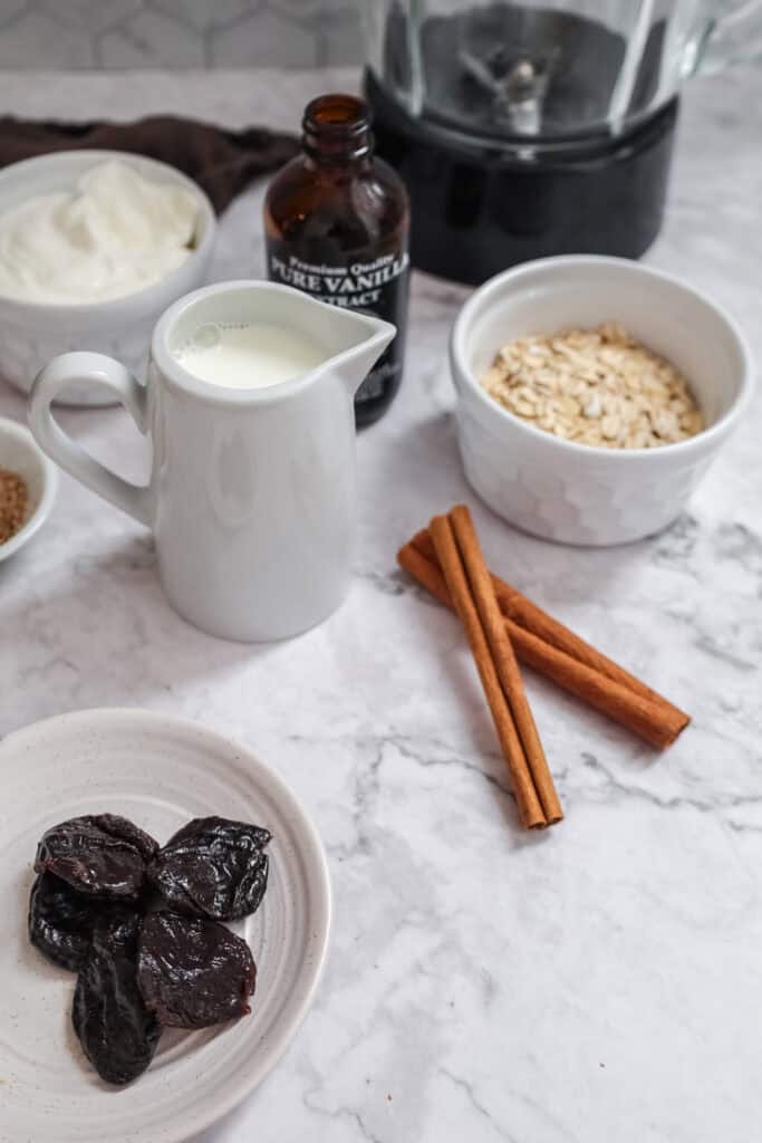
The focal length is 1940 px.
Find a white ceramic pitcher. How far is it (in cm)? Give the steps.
Position in the image: (235, 463)
Edge pixels: (198, 291), (277, 637)
Apparent span = sqrt((277 - 198)**2 + (637 - 291)**2) = 355 px
Real span ~ 9.3 cm
Distance from the camera = focal length * real span / apparent span = 1940 * 9.3 / 355 = 50.8 cm
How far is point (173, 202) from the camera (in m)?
0.606
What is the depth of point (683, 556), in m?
0.570
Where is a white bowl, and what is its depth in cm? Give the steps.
Position in the image: (585, 471)
Edge pixels: (526, 530), (658, 272)
Apparent span = sqrt((658 - 526)**2 + (530 - 272)**2) = 290 px
Real span ~ 8.4 cm
Distance from the camera = focal length * real span / apparent span = 1940 * 8.4 / 290 = 56.2 cm
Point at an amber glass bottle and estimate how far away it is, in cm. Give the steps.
Position in the image: (343, 232)
Edge pixels: (316, 99), (382, 413)
Apparent span = sqrt((382 - 316)**2 + (413 - 99)**2) = 321 px
Real span ~ 9.2 cm
Distance from the camera = focal length * real span / apparent span = 1940 * 9.2 / 321 = 55.6 cm
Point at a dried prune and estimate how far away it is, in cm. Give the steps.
Position in the image: (114, 1004)
Edge pixels: (108, 919), (119, 1083)
Apparent span = sqrt((119 - 108)**2 + (1083 - 919)**2) = 164 px
Real span ~ 3.8 cm
Distance from the camera = focal length * real span / apparent span = 1940 * 3.8 / 164 = 45.0 cm
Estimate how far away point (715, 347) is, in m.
0.574
